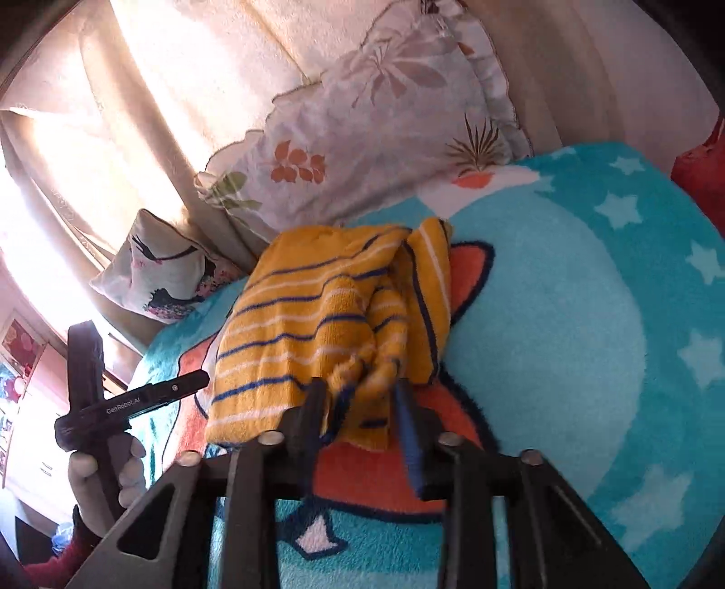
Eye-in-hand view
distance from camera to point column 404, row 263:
22.7 cm.
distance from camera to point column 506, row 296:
19.8 cm.
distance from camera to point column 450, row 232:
24.9 cm.
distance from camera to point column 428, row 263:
22.4 cm.
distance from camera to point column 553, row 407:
13.2 cm.
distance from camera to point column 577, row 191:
21.2 cm.
